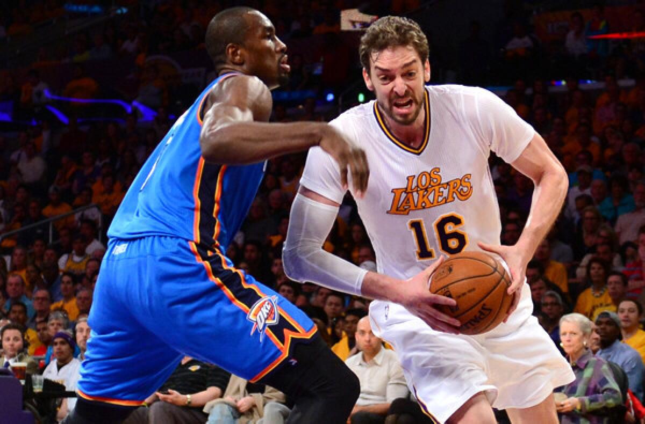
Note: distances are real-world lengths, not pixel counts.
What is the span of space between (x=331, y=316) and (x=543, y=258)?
2074mm

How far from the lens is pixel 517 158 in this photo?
393cm

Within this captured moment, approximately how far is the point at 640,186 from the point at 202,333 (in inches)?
270

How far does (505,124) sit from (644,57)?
28.0ft

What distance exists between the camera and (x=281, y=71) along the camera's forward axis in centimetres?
357

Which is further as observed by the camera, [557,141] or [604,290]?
[557,141]

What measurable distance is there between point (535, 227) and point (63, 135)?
41.7 ft

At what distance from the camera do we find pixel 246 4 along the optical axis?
16.3 metres

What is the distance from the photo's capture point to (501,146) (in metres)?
3.94

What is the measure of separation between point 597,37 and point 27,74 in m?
10.3

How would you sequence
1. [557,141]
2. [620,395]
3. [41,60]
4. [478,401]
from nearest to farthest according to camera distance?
1. [478,401]
2. [620,395]
3. [557,141]
4. [41,60]

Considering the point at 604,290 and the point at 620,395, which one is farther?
the point at 604,290

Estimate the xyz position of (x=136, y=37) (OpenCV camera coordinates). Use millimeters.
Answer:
(-3368, -3164, 16828)

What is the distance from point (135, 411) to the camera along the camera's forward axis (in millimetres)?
5469

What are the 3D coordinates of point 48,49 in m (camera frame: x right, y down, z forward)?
(-5.32, -3.15, 18.03)

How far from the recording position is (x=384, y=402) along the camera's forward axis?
24.5 ft

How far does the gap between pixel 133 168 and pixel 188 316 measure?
10.8m

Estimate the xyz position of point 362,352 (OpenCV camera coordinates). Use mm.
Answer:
(334, 1176, 7758)

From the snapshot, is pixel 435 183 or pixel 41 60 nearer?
pixel 435 183

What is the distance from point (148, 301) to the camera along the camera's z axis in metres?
3.15

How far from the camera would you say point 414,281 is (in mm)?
3516

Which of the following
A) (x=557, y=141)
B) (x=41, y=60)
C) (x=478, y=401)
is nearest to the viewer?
(x=478, y=401)

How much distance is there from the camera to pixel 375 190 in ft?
12.7
